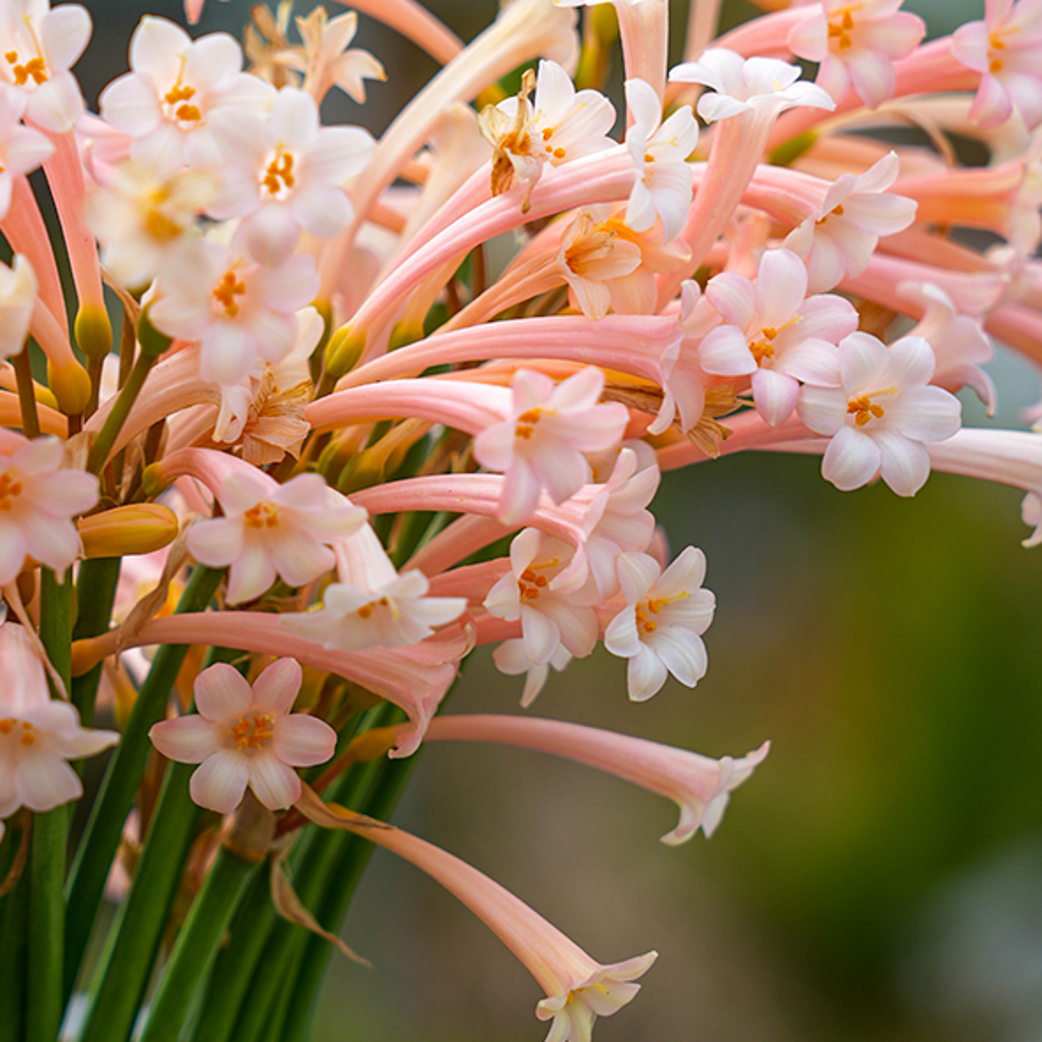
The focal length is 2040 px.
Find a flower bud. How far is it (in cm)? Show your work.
Pixel: (127, 530)
Edge pixels: (81, 537), (176, 521)
Size in pixels = √((176 − 81)² + (537 − 521)²) = 96 px
Physical size ≈ 1.1 cm
Depth = focal length × physical size ÷ size in pixels = 2040 × 1.1 ÷ 96 = 23.4 cm
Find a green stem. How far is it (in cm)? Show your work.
Pixel: (124, 785)
Edge pixels: (67, 993), (201, 567)
Size in pixels = √((201 − 67)² + (993 − 567)²) = 447 px
Physical size ≈ 5.6 cm
Depth = focal length × physical size ÷ size in pixels = 2040 × 5.6 ÷ 447 = 25.6 cm
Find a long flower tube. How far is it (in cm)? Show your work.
Pixel: (620, 761)
Edge pixels: (440, 715), (733, 789)
Size in pixels = √((733 − 440)² + (789 − 715)²) = 302 px
Physical size ≈ 4.0 cm
Depth = focal length × physical size ÷ size in pixels = 2040 × 4.0 ÷ 302 = 27.0 cm
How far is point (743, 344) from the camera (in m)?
0.223
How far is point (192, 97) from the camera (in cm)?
21.8
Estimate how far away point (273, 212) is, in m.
0.210
